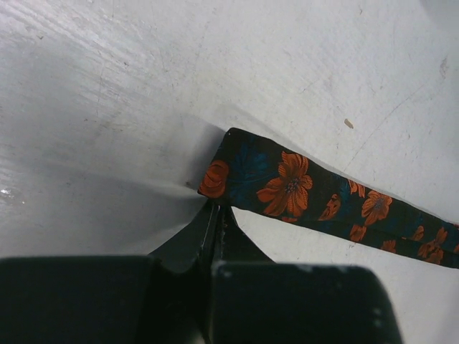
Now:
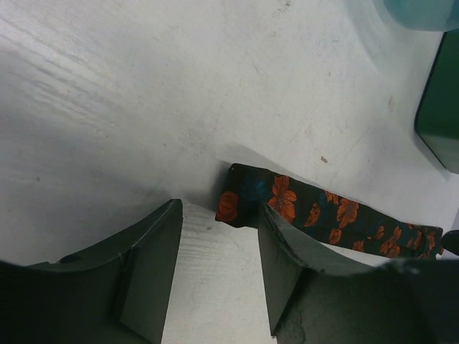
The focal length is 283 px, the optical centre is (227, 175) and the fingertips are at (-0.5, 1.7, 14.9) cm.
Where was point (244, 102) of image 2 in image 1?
[240, 28]
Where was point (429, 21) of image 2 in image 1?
out of view
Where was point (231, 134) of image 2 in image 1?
[220, 67]
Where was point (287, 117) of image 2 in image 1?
[300, 59]
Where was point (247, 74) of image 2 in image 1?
out of view
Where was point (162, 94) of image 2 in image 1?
out of view
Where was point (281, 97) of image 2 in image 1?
[292, 29]
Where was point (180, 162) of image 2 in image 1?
[148, 94]
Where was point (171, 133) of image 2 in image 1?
[134, 50]
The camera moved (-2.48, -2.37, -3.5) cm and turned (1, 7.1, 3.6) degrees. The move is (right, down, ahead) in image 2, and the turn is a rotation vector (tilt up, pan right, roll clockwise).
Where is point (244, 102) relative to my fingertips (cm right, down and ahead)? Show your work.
Same point in image 1: (240, 28)
Lens distortion: small
Corrected for the turn = (240, 28) rotated by (-1, -7.1, -3.6) degrees = (196, 34)
Disparity in y = 34 - 102 = -68 px
Pixels from centre = 34 - 175 = -141 px
Depth = (focal length × move down - pixels from centre × move ahead) / disparity = (283 × (-2.37) - (-141) × (-3.5)) / (-68) = (-670.71 - 493.5) / (-68) = -1164.21 / (-68) = 17.1 cm
Right of the camera = (x - centre x) × depth / focal length = (244 - 227) × 17.1 / 283 = 1.0 cm
Down from the camera = (y - centre y) × depth / focal length = (102 - 175) × 17.1 / 283 = -4.4 cm
From the fingertips = (right, down, depth) - fingertips = (1.0, -4.4, 17.1) - (-0.5, 1.7, 14.9) = (1.5, -6.1, 2.2) cm
Is that point where the fingertips would close? no
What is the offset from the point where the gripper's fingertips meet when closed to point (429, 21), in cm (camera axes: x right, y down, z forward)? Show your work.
Same point in image 1: out of view, so can't triangulate
Estimated depth ≈ 22.8 cm
Right of the camera ≈ 16.5 cm
Down from the camera ≈ -12.6 cm
From the fingertips = (right, down, depth) - fingertips = (16.5, -12.6, 22.8) - (-0.5, 1.7, 14.9) = (17.0, -14.3, 7.9) cm
Is that point where the fingertips would close? no
